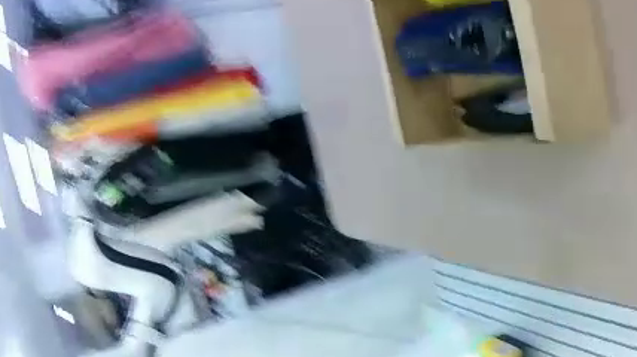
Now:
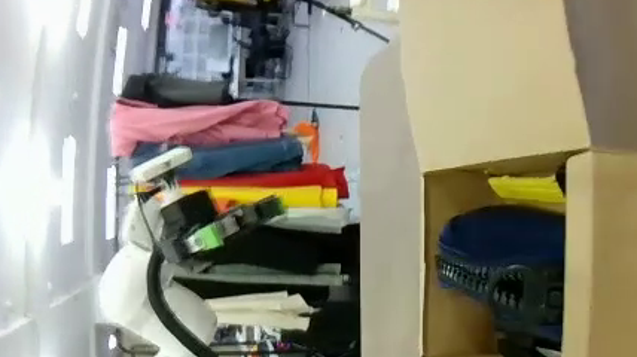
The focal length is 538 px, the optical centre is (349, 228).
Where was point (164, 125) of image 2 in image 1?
[77, 66]
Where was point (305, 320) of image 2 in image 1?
[259, 218]
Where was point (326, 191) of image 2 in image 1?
[244, 92]
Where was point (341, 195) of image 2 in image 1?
[261, 92]
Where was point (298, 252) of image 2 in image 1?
[232, 150]
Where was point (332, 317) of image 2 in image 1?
[275, 210]
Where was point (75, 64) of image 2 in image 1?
out of view
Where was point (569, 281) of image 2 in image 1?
[516, 19]
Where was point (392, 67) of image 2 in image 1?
out of view
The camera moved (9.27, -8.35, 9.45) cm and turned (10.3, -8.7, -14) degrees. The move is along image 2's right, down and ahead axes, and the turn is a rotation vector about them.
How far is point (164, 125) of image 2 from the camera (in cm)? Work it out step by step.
In image 1: (77, 66)
Lens distortion: too large to triangulate
Depth ≈ 193.0 cm
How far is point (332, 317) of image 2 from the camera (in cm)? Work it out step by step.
In image 1: (275, 210)
Lens distortion: small
With the camera's turn undone = (275, 210) rotated by (-10.3, 8.7, 14) degrees = (351, 299)
Parallax in x = 351 - 332 = 19 px
Pixels from centre = 351 - 349 = 2 px
Depth = (focal length · move right - pixels from centre · move ahead) / parallax = (538 · 9.27 - 2 · 9.45) / 19 = (4987.26 - 18.9) / 19 = 4968.36 / 19 = 261.5 cm
